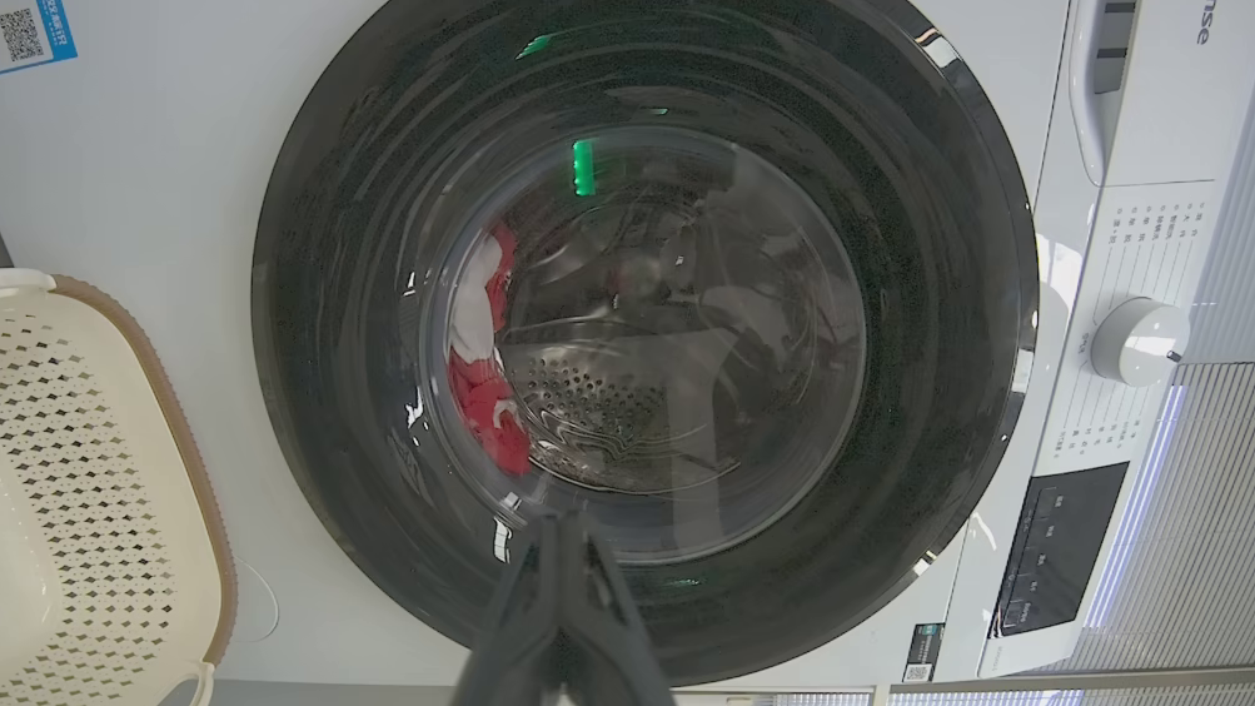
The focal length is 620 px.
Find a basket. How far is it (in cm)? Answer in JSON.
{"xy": [9, 575], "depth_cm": 40.3}
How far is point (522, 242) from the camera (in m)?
0.425
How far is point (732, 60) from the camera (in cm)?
29.7
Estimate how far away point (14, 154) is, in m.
0.363
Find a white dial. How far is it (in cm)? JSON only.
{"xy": [1144, 333], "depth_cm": 35.1}
